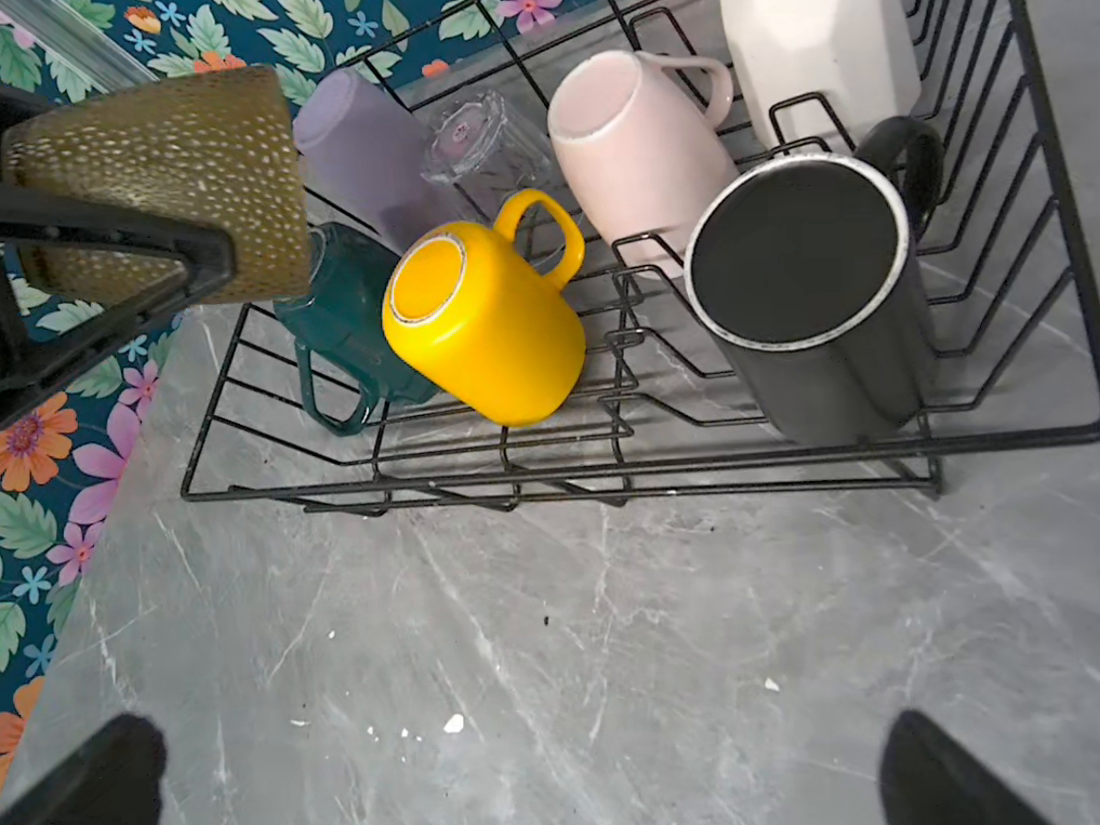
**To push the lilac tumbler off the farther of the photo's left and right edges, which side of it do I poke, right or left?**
left

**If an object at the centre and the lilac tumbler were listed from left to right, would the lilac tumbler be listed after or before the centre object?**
before

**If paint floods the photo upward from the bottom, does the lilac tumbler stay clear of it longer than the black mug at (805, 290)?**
yes

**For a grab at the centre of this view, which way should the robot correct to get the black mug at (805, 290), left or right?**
right

